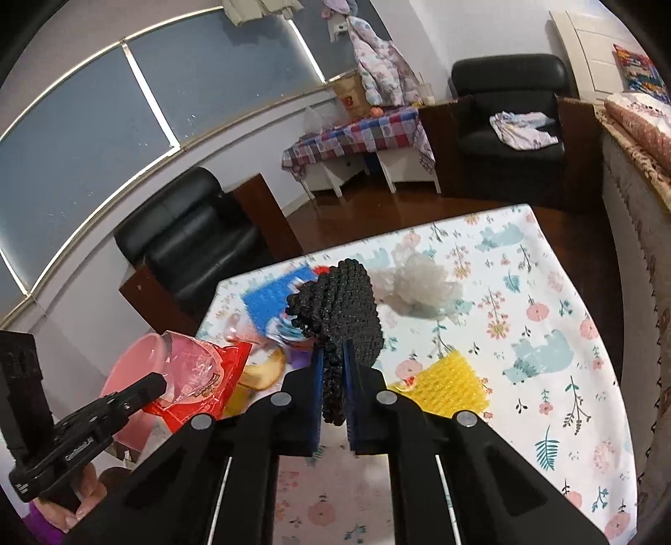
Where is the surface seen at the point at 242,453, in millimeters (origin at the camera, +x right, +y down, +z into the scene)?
(-24, 45, 55)

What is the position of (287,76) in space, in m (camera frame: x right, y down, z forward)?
(-0.430, -1.906, 1.775)

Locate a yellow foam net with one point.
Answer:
(445, 382)

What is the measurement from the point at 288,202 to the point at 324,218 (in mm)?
548

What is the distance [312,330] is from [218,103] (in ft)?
7.042

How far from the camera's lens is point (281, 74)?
1732 millimetres

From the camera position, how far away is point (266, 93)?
171.1 centimetres

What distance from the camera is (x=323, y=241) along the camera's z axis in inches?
61.02

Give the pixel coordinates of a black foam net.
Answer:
[340,310]

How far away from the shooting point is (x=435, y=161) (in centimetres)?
119.8

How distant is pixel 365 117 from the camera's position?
1508 millimetres

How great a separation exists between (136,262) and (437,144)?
1.794m

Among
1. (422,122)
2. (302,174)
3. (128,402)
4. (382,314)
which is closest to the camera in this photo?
(128,402)

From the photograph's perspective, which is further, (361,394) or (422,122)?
(422,122)

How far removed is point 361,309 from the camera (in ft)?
0.573

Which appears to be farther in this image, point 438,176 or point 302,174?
point 302,174

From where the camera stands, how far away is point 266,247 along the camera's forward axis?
1.299 metres

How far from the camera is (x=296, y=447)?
6.7 centimetres

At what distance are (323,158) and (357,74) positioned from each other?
71.3 centimetres
